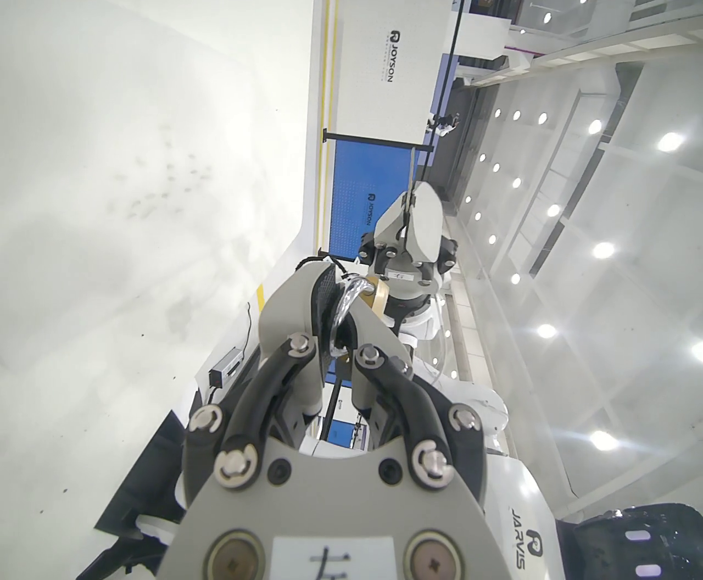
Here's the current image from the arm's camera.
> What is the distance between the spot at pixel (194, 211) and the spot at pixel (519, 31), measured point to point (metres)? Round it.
about 11.63 m
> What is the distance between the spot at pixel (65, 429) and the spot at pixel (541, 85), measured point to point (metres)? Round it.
about 11.89 m
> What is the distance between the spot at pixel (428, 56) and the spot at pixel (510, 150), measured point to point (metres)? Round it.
about 8.83 m
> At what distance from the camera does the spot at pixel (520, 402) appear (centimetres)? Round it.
about 720 cm
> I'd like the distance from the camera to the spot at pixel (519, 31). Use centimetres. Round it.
about 707 cm
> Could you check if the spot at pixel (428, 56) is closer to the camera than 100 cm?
no
